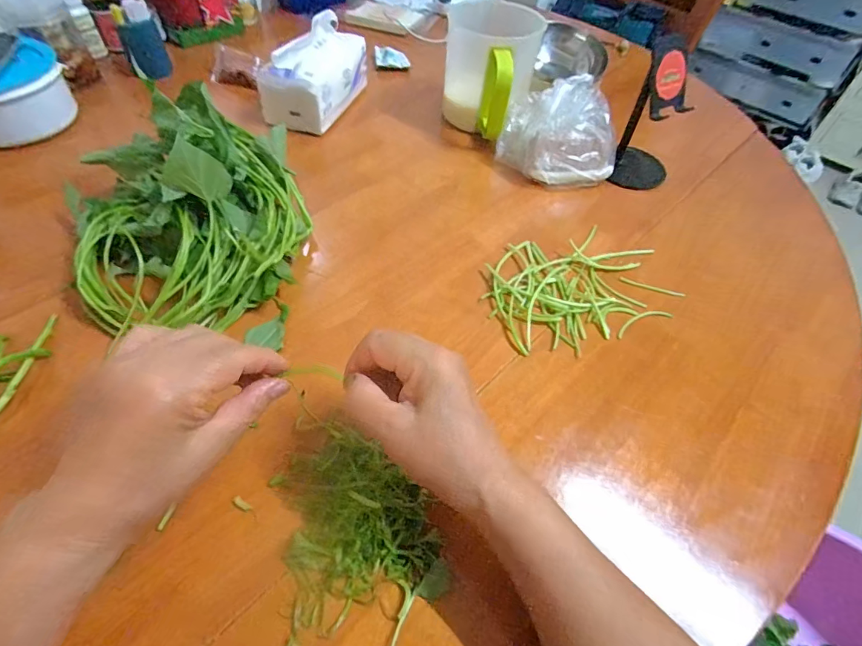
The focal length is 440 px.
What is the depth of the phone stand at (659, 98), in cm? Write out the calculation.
Endpoints: (683, 38), (630, 190)
Physical span ≈ 19.9 cm
Apparent span = sqrt((683 - 630)^2 + (190 - 38)^2) = 161 px
Distance from the camera = focal length * physical span / apparent span = 440 * 19.9 / 161 = 54.4 cm
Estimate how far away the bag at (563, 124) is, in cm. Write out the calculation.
Endpoints: (495, 146), (616, 145)
Physical span ≈ 15.3 cm
Apparent span = sqrt((616 - 495)^2 + (146 - 145)^2) = 121 px
Distance from the camera = focal length * physical span / apparent span = 440 * 15.3 / 121 = 55.6 cm
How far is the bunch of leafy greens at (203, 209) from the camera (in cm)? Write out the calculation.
Endpoints: (187, 83), (187, 325)
Physical span ≈ 22.6 cm
Apparent span = 325 - 83 = 242 px
Distance from the camera = focal length * physical span / apparent span = 440 * 22.6 / 242 = 41.1 cm
